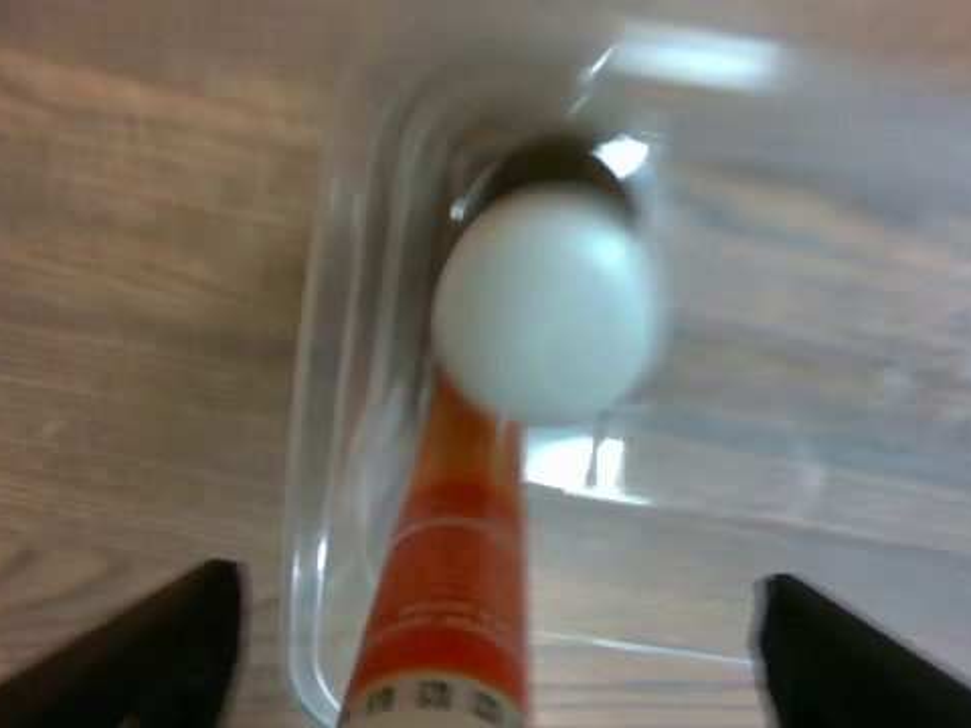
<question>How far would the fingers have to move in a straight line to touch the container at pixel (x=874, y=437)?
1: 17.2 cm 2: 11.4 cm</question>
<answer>1</answer>
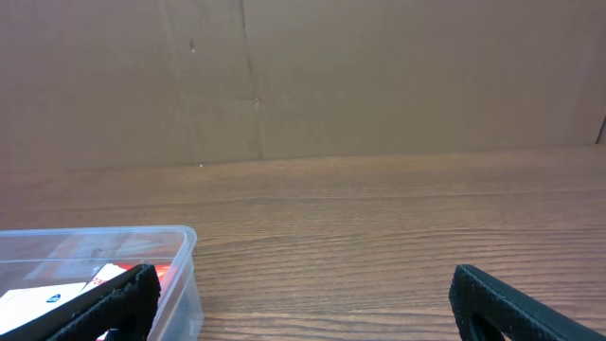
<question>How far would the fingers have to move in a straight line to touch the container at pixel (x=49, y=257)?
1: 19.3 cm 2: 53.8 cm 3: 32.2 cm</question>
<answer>3</answer>
